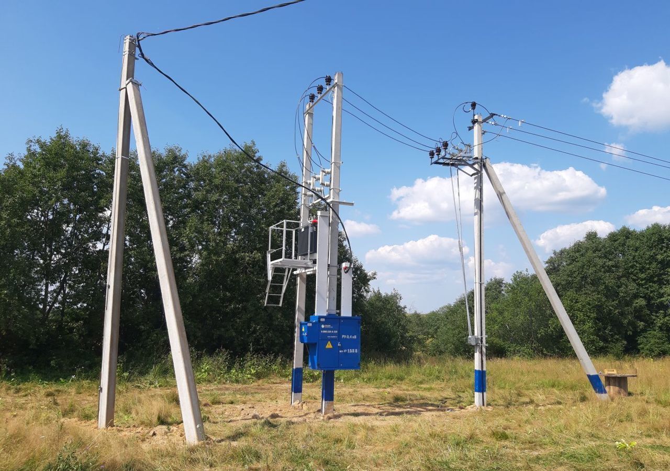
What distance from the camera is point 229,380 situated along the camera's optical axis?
1795 centimetres

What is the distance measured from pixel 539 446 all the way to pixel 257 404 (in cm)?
708

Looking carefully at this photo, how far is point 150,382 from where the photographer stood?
16.1 m

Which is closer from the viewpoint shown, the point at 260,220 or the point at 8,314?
the point at 8,314

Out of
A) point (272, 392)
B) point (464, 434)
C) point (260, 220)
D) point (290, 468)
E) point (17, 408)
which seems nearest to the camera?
point (290, 468)

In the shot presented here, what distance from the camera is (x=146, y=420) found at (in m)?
9.32

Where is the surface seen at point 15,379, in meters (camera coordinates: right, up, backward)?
(-9.97, -4.49, -15.87)

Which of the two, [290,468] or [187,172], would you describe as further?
[187,172]

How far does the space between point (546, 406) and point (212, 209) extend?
15632mm

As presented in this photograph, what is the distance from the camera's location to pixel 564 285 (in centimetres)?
4116

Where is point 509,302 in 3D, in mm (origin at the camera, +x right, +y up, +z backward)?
(11914, -4590, -34656)

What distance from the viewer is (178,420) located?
9734mm

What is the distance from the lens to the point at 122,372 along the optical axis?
17.1 meters

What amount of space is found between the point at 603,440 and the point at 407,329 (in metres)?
21.7

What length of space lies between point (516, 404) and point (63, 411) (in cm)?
1043

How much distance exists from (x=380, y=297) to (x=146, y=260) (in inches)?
569

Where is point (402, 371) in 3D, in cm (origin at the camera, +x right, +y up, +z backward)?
(260, -525, -1962)

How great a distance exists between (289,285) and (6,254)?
1128 cm

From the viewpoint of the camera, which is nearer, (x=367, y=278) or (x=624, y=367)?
(x=624, y=367)

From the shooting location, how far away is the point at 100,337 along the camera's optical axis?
20125 mm

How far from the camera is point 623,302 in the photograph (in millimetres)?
36688

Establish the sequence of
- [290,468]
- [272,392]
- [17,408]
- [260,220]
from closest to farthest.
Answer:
[290,468]
[17,408]
[272,392]
[260,220]

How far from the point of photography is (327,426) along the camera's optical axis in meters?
9.49
